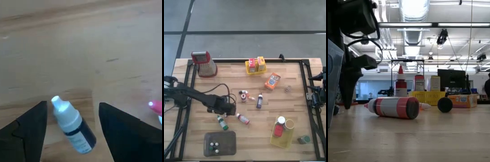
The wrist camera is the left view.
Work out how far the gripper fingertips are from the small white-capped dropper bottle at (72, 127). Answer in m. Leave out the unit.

0.015

